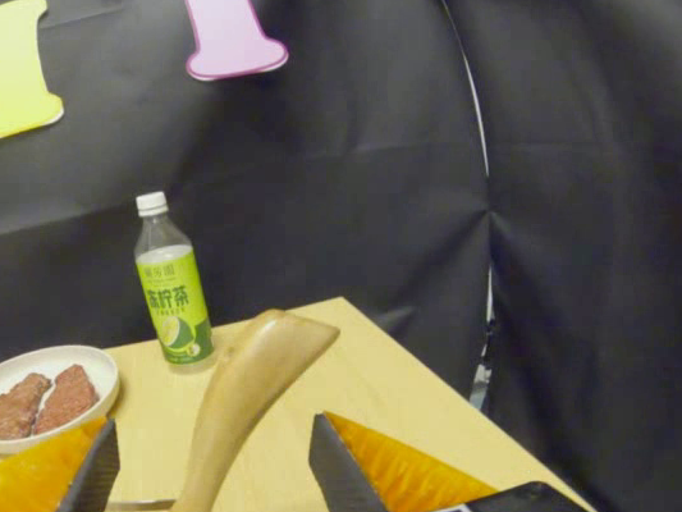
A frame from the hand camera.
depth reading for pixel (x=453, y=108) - 729 millimetres
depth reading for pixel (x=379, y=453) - 119 millimetres
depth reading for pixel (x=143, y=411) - 340 millimetres
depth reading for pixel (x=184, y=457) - 281 millimetres
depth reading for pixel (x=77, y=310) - 552 millimetres
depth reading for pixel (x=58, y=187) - 505 millimetres
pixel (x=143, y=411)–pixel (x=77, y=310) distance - 324 millimetres
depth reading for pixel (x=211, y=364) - 428 millimetres
